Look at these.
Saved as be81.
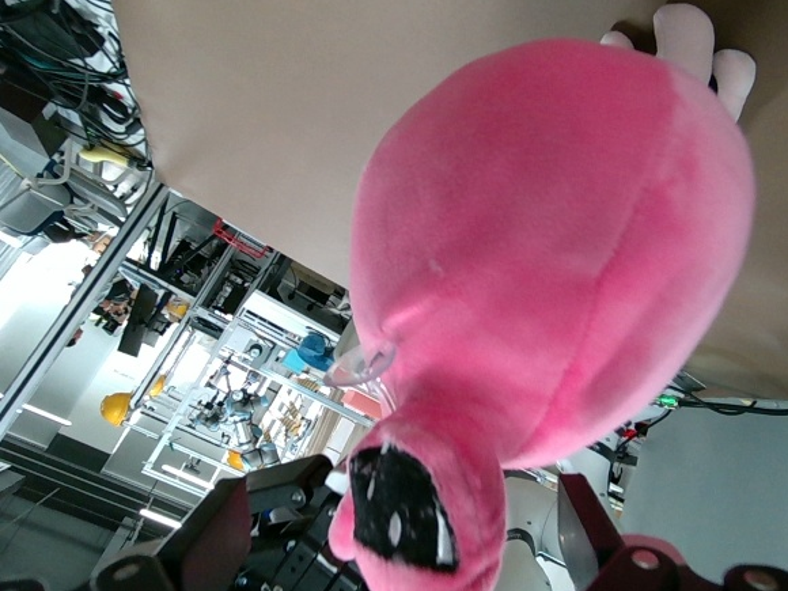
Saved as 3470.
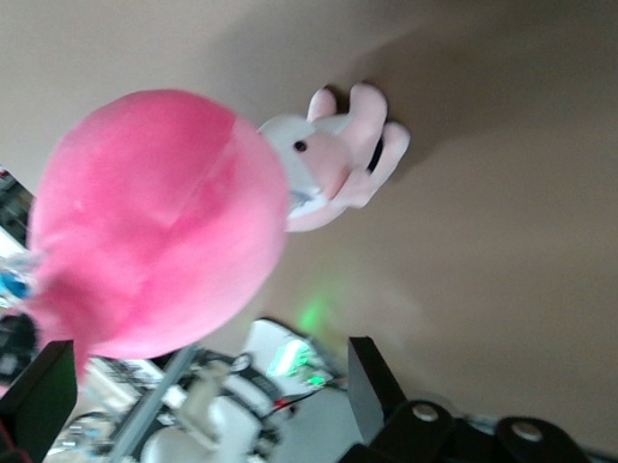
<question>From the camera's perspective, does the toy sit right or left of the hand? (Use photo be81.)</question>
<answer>right</answer>
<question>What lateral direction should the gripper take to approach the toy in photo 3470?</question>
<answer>left</answer>
